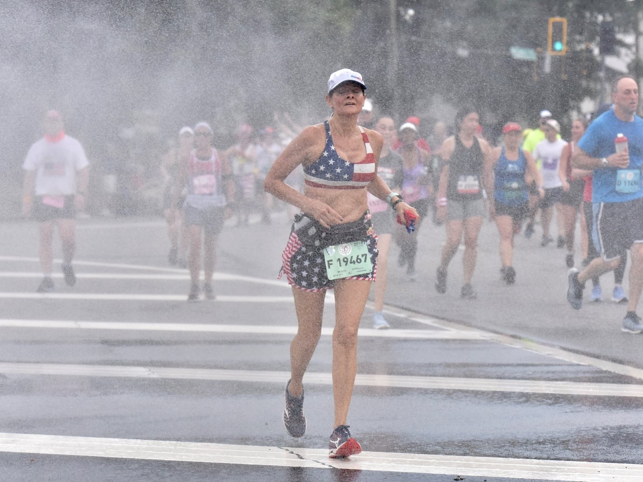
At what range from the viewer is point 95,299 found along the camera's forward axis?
35.6 feet

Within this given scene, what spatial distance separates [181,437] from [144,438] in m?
0.16

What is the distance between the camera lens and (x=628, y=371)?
22.9 ft

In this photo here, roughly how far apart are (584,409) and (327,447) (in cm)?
149

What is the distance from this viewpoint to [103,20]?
15.0 metres

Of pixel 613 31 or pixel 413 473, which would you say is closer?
pixel 413 473

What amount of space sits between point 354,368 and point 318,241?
1.90 feet

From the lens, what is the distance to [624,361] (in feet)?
24.1

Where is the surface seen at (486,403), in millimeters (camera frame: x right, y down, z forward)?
(843, 830, 6058)

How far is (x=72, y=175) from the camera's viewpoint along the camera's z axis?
11430 mm

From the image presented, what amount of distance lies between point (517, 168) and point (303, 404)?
6.55m

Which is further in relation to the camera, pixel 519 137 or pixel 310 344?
pixel 519 137

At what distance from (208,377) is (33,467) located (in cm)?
218

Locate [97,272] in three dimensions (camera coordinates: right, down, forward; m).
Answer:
(-2.52, 0.35, 13.35)

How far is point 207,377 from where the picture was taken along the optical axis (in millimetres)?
6863

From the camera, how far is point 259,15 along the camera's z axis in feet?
52.3

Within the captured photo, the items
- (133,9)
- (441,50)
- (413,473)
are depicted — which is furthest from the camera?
(441,50)

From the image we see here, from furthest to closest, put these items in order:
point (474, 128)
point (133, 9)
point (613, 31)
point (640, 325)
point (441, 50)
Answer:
1. point (441, 50)
2. point (613, 31)
3. point (133, 9)
4. point (474, 128)
5. point (640, 325)

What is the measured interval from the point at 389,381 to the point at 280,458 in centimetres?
189

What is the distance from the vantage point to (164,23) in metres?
15.7

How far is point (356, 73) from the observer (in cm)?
528

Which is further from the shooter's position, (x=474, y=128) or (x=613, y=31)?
(x=613, y=31)

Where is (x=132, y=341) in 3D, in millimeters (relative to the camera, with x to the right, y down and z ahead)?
(-1317, 700, 8282)
